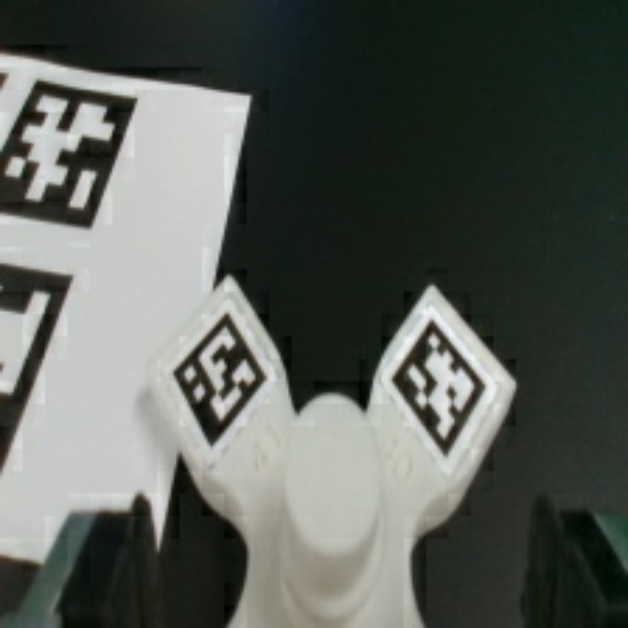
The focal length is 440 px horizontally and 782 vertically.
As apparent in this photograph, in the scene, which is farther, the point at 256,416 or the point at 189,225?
the point at 189,225

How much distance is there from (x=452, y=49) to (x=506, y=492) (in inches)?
5.45

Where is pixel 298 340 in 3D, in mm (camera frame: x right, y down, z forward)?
(-7, 6, 152)

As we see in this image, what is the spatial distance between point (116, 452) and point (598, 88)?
22.6 centimetres

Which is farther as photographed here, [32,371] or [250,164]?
[250,164]

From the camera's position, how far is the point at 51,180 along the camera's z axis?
0.180 meters

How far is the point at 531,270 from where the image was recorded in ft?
0.544

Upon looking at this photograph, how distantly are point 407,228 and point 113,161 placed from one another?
122 mm

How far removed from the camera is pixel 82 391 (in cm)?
14.2

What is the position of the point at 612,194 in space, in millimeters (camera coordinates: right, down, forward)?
(121, -26, 183)

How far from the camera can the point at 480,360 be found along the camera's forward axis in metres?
0.134

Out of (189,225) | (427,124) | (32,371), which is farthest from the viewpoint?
(427,124)

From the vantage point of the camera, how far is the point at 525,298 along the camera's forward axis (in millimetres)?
161

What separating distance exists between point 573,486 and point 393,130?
107mm

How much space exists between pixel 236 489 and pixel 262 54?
0.459 feet

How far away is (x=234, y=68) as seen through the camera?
21.2 centimetres

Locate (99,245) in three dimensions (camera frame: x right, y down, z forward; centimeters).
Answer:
(-8.2, -1.3, 16.7)

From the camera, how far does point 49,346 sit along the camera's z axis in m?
0.149

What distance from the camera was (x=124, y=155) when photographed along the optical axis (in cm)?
18.6

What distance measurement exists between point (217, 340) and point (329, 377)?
0.121 feet

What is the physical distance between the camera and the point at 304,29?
0.227 m

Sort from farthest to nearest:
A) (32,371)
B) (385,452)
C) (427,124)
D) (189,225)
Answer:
(427,124)
(189,225)
(32,371)
(385,452)
